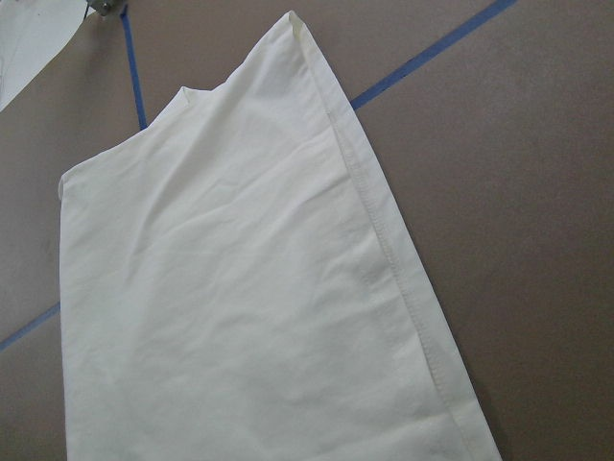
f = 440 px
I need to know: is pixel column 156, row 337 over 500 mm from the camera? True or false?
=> False.
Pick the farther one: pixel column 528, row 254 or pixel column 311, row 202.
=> Pixel column 311, row 202.
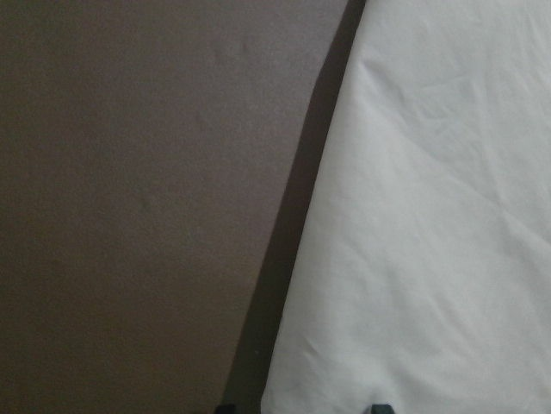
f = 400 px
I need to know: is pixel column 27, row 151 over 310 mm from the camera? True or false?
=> False.
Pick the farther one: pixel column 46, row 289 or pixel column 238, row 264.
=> Pixel column 238, row 264.
